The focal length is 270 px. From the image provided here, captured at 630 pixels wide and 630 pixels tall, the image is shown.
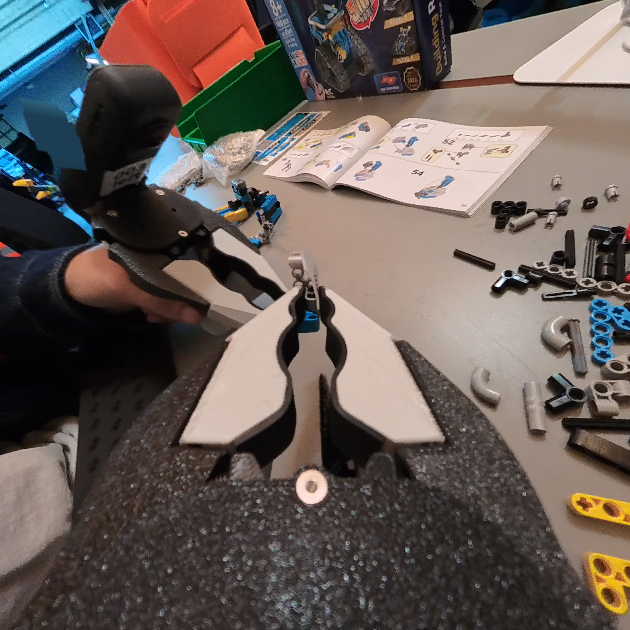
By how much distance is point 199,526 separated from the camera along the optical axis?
1.81 inches

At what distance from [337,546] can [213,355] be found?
6.4 centimetres

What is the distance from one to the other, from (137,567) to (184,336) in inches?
11.08

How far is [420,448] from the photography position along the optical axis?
0.06 metres

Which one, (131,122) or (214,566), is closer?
(214,566)

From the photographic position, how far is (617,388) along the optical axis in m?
0.12

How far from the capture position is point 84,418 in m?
0.25

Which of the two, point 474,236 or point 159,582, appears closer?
point 159,582

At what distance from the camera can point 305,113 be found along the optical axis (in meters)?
0.57

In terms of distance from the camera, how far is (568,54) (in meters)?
0.29

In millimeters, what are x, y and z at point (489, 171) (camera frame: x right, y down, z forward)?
(160, -131, 245)

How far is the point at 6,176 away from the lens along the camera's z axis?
10.013ft

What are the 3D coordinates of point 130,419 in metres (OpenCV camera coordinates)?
(-0.156, 0.089, 0.226)

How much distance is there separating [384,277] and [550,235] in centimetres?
11.6

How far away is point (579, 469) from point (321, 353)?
0.15 m

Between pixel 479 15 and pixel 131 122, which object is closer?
pixel 131 122

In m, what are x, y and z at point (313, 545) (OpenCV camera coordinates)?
(0.000, 0.038, 0.044)

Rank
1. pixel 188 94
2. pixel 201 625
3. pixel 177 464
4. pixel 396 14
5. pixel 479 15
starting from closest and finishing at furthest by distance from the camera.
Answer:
pixel 201 625
pixel 177 464
pixel 396 14
pixel 188 94
pixel 479 15

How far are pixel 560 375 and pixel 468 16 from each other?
2660 millimetres

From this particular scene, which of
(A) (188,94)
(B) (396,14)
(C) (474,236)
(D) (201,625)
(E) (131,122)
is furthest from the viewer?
(A) (188,94)

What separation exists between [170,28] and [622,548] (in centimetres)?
97.5

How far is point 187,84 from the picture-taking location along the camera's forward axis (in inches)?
26.44

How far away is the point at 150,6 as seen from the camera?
0.56 m
